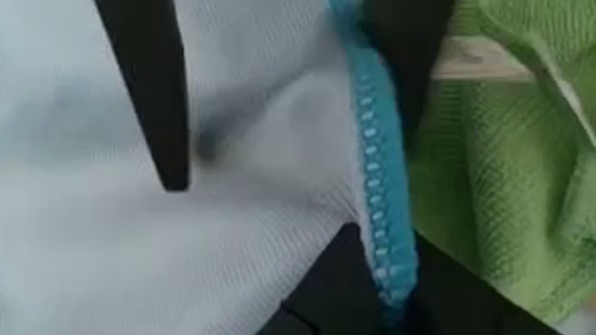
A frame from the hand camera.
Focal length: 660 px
**Find the depth of pixel [409, 75]. I need it in m. Number only.**
0.112

**Distance from camera to pixel [130, 148]: does it exceed 0.095 m?**
Yes.

**Give me the depth of pixel [320, 59]. I need it in m. Number only.**
0.172

